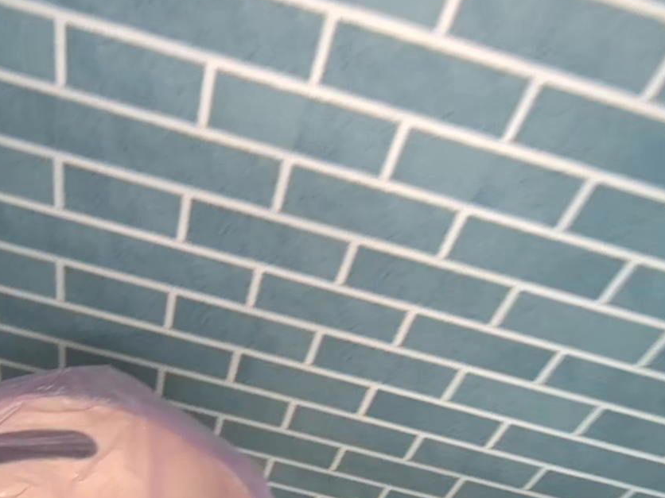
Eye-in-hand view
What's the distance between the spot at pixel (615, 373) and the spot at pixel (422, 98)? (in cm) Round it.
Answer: 28
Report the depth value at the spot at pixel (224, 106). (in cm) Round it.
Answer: 36
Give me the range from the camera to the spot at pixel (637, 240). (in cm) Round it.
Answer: 41
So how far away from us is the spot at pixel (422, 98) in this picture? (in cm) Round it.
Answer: 36
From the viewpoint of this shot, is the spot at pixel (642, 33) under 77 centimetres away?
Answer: Yes
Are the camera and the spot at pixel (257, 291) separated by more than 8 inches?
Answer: Yes
